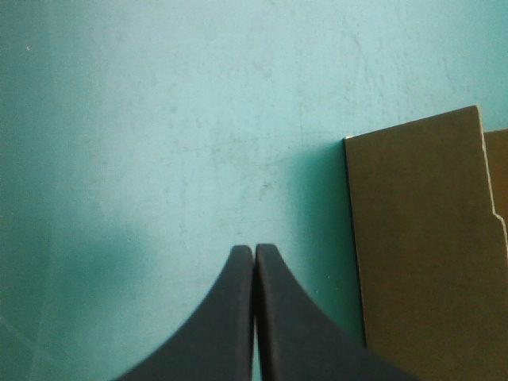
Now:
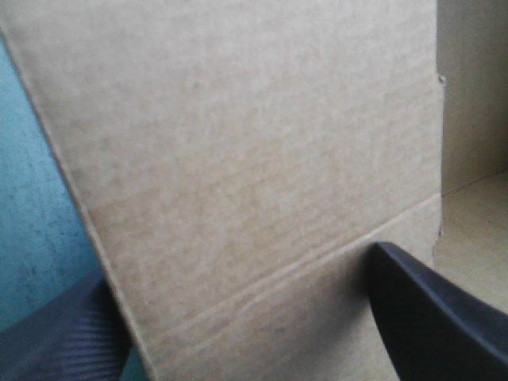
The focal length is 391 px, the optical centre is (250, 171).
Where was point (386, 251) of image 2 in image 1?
on the gripper
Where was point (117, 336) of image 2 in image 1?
on the gripper
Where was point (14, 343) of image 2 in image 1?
on the gripper
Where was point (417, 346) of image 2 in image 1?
on the gripper
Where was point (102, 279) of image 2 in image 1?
on the gripper
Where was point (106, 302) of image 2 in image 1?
on the gripper
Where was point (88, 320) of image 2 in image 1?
on the gripper
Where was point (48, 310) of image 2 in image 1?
on the gripper
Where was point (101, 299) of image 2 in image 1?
on the gripper
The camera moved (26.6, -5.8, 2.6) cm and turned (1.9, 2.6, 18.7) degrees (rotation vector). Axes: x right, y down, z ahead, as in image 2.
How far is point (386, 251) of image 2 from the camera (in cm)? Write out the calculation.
In image 1: it moves with the camera, so can't triangulate
Depth ≈ 10.7 cm
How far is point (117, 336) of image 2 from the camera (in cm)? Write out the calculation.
In image 1: it moves with the camera, so can't triangulate
Depth ≈ 10.2 cm
